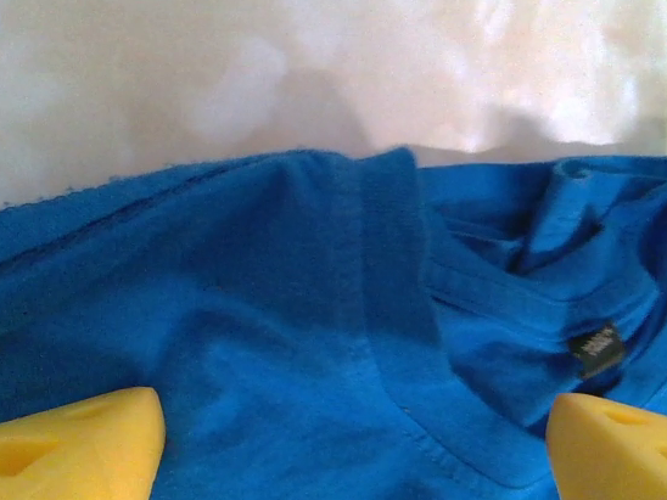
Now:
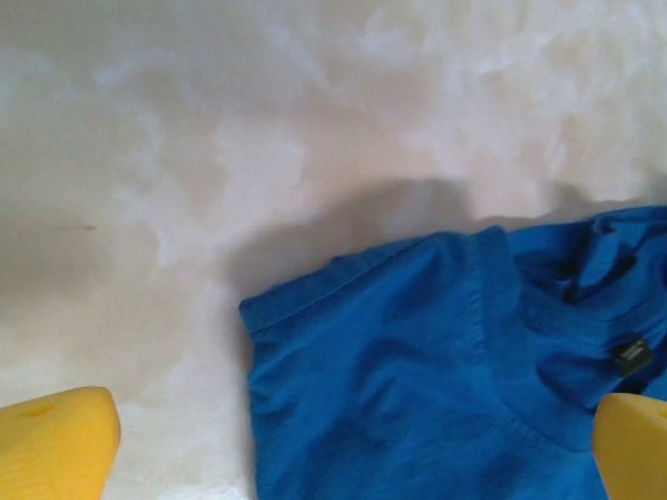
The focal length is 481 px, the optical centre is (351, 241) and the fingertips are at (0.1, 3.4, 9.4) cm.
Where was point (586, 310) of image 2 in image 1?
[537, 284]
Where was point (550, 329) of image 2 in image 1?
[482, 308]
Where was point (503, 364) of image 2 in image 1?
[403, 356]
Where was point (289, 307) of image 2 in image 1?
out of view
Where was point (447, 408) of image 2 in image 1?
[315, 419]
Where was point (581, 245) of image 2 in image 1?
[537, 194]
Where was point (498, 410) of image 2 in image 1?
[397, 423]
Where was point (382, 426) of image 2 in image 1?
[207, 454]
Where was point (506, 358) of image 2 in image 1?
[408, 347]
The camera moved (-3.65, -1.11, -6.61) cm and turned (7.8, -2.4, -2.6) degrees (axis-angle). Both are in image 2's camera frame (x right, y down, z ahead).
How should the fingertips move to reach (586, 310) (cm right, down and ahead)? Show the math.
Match in image 1: (537, 284)
Lens distortion: too large to triangulate
Depth: about 18.7 cm
Right of the camera = (x - centre x) * depth / focal length = (586 - 351) * 18.7 / 481 = 9.1 cm
Down from the camera = (y - centre y) * depth / focal length = (310 - 241) * 18.7 / 481 = 2.7 cm
Offset = (right, down, depth) - fingertips = (9.1, 2.7, 18.7) - (0.1, 3.4, 9.4) = (9.0, -0.7, 9.3) cm
Is that point where the fingertips would close? no
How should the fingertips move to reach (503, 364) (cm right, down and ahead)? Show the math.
Match in image 1: (403, 356)
Lens distortion: small
With the camera's turn undone = (403, 356) rotated by (-7.8, 2.4, 2.6) degrees = (419, 432)
Parallax in x = 419 - 503 = -84 px
Pixels from centre = 419 - 351 = 68 px
Depth = (focal length * move right - pixels from centre * move ahead) / parallax = (481 * (-3.65) - 68 * (-6.61)) / (-84) = (-1755.65 - (-449.48)) / (-84) = -1306.17 / (-84) = 15.5 cm
Right of the camera = (x - centre x) * depth / focal length = (503 - 351) * 15.5 / 481 = 4.9 cm
Down from the camera = (y - centre y) * depth / focal length = (364 - 241) * 15.5 / 481 = 4.0 cm
Offset = (right, down, depth) - fingertips = (4.9, 4.0, 15.5) - (0.1, 3.4, 9.4) = (4.8, 0.6, 6.1) cm
Is that point where the fingertips would close? no
